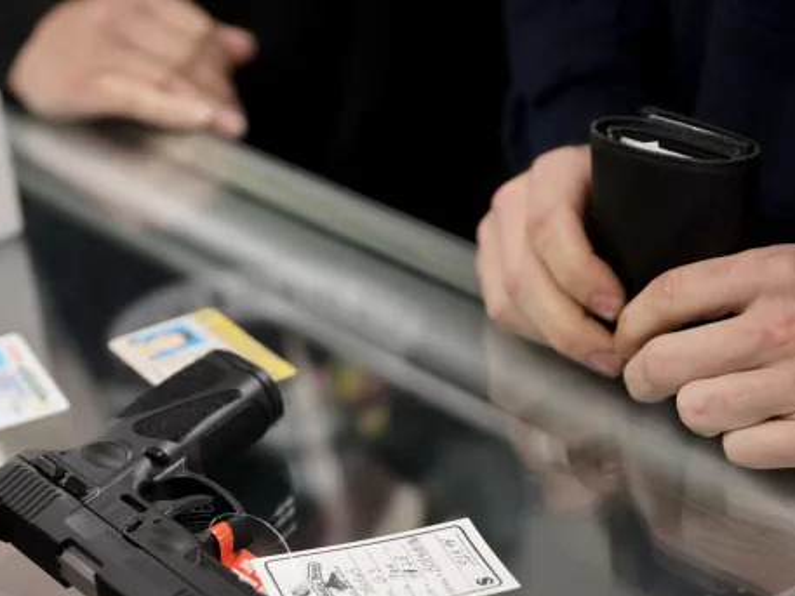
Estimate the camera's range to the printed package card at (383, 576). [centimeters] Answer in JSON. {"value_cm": 100.2}
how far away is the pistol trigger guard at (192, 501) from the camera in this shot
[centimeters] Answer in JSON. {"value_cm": 101.7}
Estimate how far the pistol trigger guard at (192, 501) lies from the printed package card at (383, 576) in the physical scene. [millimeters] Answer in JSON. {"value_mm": 94}
